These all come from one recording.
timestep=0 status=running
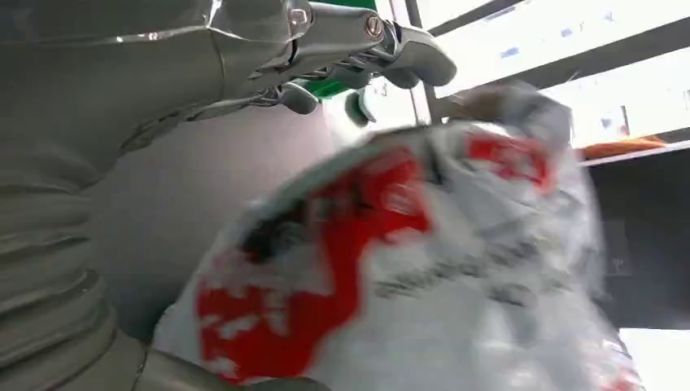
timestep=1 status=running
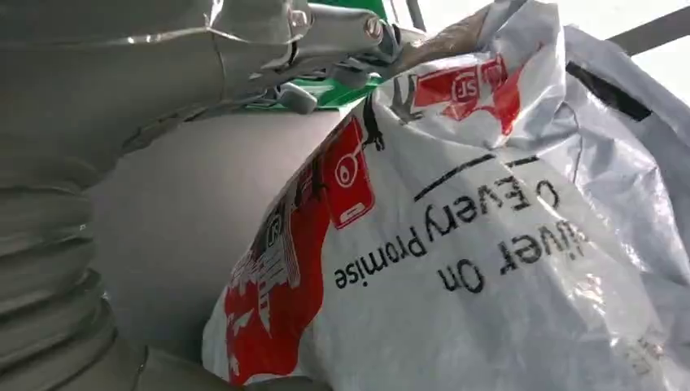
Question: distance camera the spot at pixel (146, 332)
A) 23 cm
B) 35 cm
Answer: A

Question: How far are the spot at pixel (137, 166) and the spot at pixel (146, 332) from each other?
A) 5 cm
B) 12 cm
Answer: B

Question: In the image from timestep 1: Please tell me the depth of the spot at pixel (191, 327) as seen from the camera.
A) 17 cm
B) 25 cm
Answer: B

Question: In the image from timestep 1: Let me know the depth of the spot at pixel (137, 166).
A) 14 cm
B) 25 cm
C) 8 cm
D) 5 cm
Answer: B

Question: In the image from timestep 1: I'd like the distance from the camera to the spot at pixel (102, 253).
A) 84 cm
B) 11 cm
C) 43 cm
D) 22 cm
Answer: D

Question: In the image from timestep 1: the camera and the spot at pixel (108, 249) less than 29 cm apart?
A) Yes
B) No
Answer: A

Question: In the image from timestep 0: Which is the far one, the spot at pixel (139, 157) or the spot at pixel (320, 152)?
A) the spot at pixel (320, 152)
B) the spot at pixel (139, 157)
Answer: A

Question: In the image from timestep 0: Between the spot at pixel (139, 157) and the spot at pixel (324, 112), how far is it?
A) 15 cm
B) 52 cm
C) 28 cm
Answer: C

